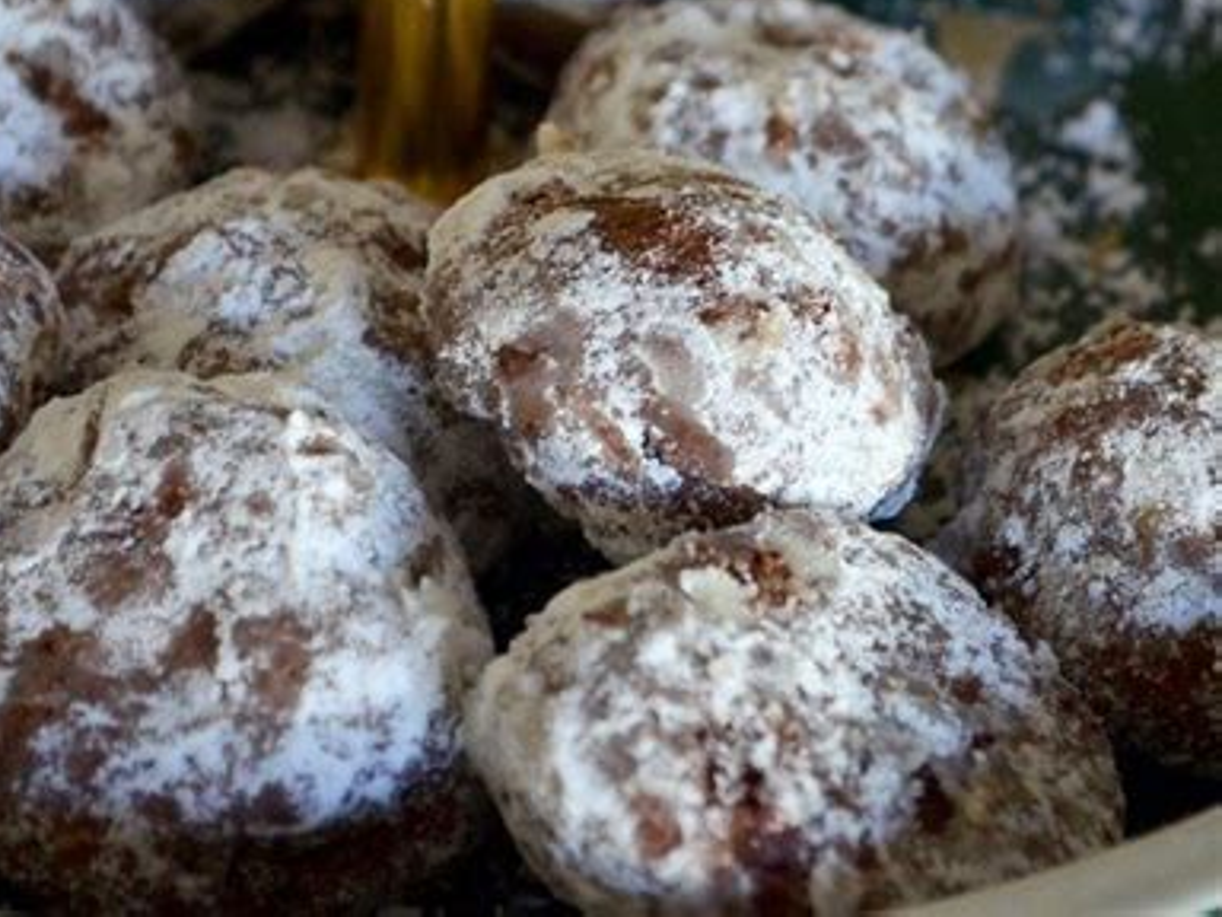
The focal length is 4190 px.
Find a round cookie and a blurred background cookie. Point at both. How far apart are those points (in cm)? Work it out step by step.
Round cookie: at (676, 348), depth: about 27.1 cm
Blurred background cookie: at (816, 141), depth: about 31.9 cm
Difference in the image plane: about 1.9 cm
Depth difference = 31.9 - 27.1 = 4.8 cm
Straight-line distance = sqrt(difference in the image plane^2 + depth difference^2) = sqrt(1.9^2 + 4.8^2) = 5.2 cm
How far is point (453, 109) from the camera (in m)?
0.338
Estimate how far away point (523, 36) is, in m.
0.354
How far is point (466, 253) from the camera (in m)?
0.281
